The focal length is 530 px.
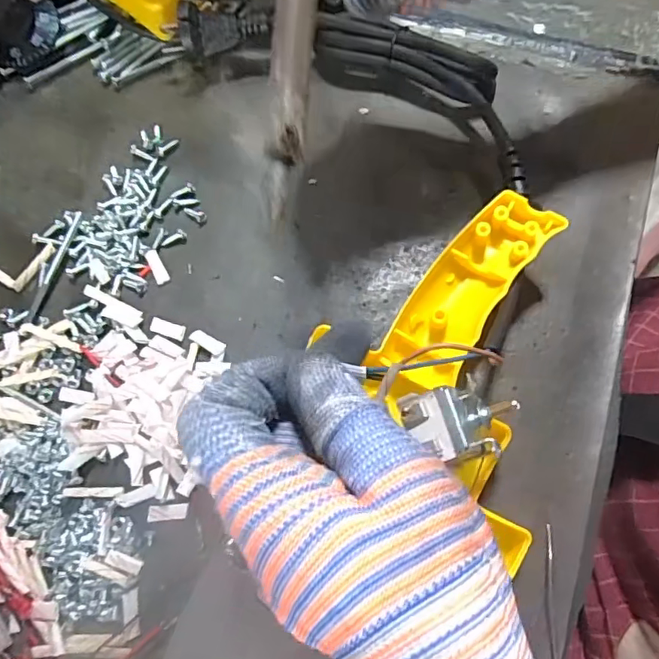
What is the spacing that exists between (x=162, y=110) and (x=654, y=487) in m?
0.355

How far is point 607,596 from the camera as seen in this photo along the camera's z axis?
29.9 cm

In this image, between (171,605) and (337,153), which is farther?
(337,153)

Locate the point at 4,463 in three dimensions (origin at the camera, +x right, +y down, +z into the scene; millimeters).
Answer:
(-156, 66, 264)

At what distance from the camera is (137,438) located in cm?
26.0

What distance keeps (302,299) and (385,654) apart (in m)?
0.189

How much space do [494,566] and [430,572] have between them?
0.020m

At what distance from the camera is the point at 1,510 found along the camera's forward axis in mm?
253

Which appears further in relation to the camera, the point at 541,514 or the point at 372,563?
the point at 541,514

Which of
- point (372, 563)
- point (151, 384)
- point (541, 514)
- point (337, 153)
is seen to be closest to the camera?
point (372, 563)

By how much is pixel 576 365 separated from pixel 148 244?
23.3cm

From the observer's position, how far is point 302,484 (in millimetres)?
140

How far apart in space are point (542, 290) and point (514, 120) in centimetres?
10.8

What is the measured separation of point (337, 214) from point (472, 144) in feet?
0.284

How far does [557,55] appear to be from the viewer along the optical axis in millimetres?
321

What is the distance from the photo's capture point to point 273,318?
0.280 m

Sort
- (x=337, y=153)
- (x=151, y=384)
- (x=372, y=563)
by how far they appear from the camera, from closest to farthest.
(x=372, y=563), (x=151, y=384), (x=337, y=153)

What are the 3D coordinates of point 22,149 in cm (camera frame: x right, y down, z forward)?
(-17.5, -10.2, 33.4)

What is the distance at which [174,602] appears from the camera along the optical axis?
0.236 meters

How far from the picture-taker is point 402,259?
0.284m

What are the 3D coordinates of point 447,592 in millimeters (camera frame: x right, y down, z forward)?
(28, 63, 119)

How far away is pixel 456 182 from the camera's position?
0.295 meters

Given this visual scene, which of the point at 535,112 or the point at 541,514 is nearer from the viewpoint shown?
the point at 541,514
